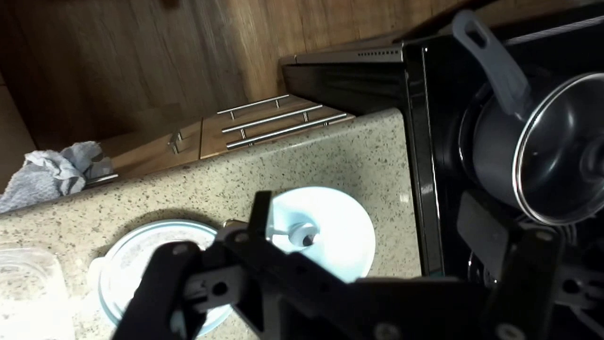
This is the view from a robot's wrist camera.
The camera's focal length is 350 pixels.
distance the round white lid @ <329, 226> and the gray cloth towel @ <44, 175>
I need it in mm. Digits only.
412
